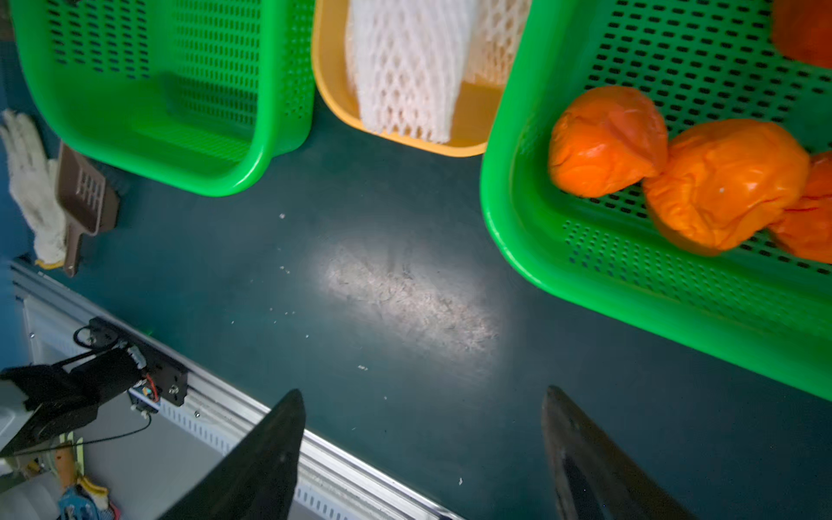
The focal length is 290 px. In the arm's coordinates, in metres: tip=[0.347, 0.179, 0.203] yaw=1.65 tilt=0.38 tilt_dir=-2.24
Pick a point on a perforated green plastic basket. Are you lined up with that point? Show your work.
Perforated green plastic basket: at (174, 87)
Going straight down, the gripper lands at: (475, 259)
Offset right in the image ≈ -0.351 m
Offset up in the image ≈ 0.165 m
Image right, in the arm's axes = (cos(yaw), sin(yaw)) = (cos(1.65), sin(1.65)) = (-0.079, 0.997)
Image up, in the arm's axes = (-sin(yaw), cos(yaw)) = (-0.997, -0.079)
Move = offset right × image right + offset up × image up = -0.351 × (-0.079, 0.997) + 0.165 × (-0.997, -0.079) = (-0.137, -0.363) m
Target = tip + move = (0.347, 0.179) + (-0.137, -0.363) = (0.210, -0.184) m
Length of the move = √((-0.137)² + (-0.363)²) = 0.388 m
Lined up (within 0.02 m)? 0.388 ≥ 0.02, so no
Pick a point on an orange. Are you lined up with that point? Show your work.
Orange: at (608, 148)
Going straight down, the gripper lands at: (475, 259)
Offset right in the image ≈ 0.079 m
Offset up in the image ≈ 0.086 m
Image right, in the arm's axes = (cos(yaw), sin(yaw)) = (cos(1.65), sin(1.65)) = (-0.079, 0.997)
Image up, in the arm's axes = (-sin(yaw), cos(yaw)) = (-0.997, -0.079)
Move = offset right × image right + offset up × image up = 0.079 × (-0.079, 0.997) + 0.086 × (-0.997, -0.079) = (-0.092, 0.072) m
Target = tip + move = (0.347, 0.179) + (-0.092, 0.072) = (0.255, 0.251) m
Length of the move = √((-0.092)² + 0.072²) = 0.117 m
Lined up (within 0.02 m)? 0.117 ≥ 0.02, so no
